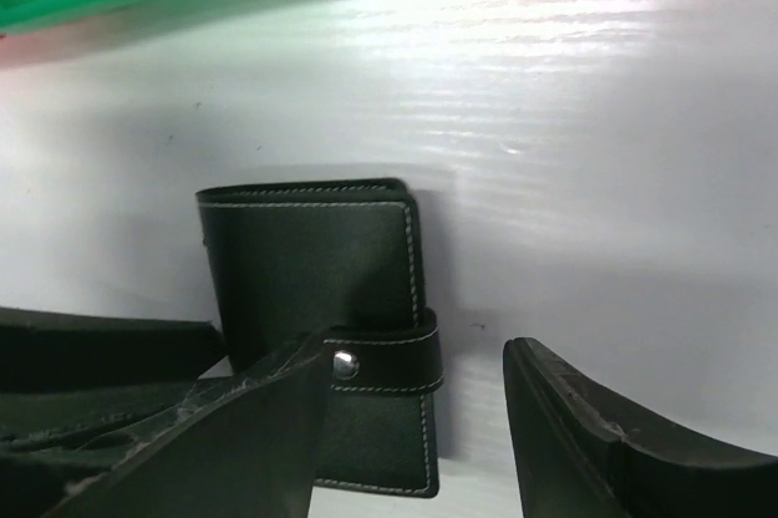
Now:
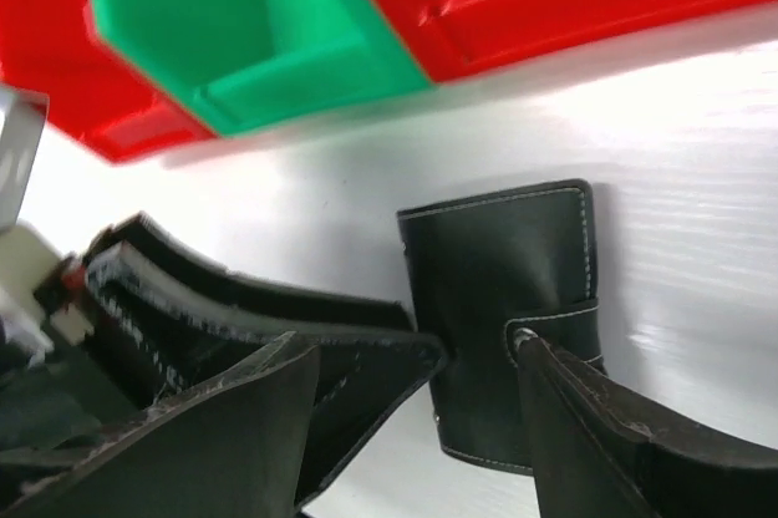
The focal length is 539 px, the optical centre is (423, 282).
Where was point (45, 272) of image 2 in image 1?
moved
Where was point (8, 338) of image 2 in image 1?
out of view
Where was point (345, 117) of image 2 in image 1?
[191, 9]
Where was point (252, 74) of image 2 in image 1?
out of view
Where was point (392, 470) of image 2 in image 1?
hidden
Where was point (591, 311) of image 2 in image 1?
moved
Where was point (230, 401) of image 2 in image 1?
on the gripper
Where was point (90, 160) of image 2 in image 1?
out of view
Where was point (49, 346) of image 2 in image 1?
out of view
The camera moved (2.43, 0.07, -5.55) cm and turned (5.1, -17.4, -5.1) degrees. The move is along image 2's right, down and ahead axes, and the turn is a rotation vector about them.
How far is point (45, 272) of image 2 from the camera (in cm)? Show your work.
Match in image 1: it moved, so can't triangulate
Estimated depth ≈ 15.8 cm
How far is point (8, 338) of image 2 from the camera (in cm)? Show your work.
Match in image 1: out of view, so can't triangulate
Estimated depth ≈ 15.4 cm
